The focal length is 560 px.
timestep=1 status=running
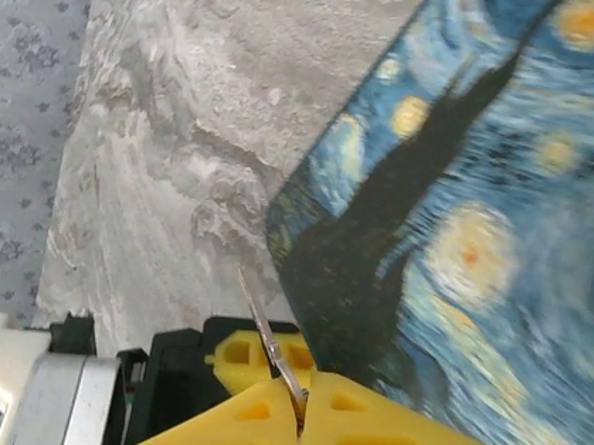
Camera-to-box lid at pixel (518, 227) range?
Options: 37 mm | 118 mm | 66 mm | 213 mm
118 mm

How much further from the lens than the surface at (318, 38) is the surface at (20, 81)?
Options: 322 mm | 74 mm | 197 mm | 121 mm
322 mm

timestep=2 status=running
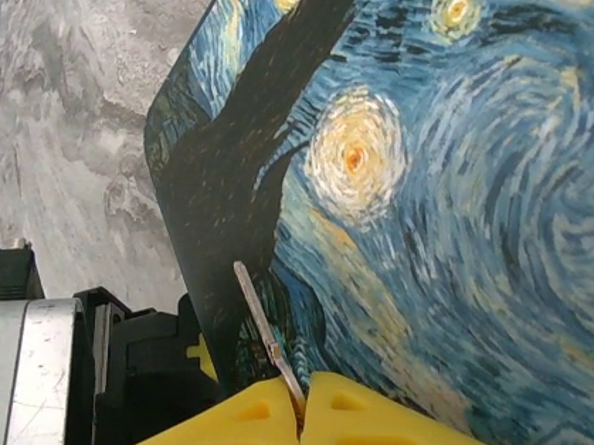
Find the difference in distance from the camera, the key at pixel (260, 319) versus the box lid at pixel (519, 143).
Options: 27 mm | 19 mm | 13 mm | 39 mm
39 mm

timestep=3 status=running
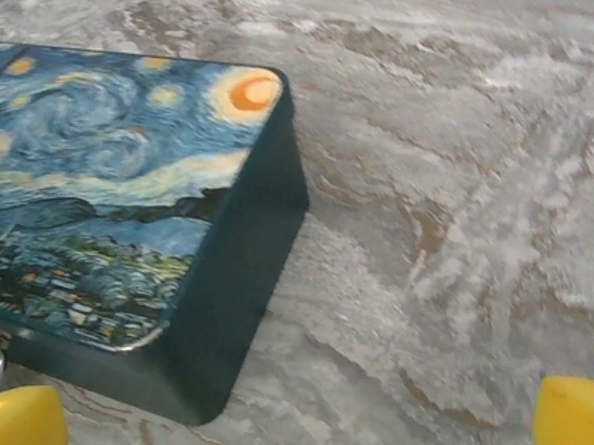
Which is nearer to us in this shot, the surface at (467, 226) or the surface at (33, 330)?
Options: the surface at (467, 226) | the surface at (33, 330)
the surface at (33, 330)

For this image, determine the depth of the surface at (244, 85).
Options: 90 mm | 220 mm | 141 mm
220 mm

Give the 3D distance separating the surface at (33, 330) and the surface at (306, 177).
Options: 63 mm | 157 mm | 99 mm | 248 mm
157 mm

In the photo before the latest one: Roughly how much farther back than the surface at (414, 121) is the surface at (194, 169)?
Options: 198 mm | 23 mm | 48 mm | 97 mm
48 mm

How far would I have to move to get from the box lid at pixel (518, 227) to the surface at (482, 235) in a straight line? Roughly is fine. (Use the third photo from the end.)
9 mm

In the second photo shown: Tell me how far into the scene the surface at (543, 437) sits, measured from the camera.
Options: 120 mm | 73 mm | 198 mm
73 mm

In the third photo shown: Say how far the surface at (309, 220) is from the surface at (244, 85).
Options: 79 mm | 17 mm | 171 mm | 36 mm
79 mm

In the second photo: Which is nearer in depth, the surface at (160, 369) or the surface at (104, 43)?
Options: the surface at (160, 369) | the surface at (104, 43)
the surface at (160, 369)

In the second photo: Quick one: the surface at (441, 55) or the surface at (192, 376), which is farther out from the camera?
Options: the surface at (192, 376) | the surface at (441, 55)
the surface at (192, 376)

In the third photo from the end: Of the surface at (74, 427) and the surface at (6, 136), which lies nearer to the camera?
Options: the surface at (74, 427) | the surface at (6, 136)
the surface at (74, 427)

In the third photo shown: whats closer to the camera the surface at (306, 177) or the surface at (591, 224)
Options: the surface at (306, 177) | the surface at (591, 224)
the surface at (591, 224)

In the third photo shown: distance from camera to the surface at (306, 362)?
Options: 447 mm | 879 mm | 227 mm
227 mm

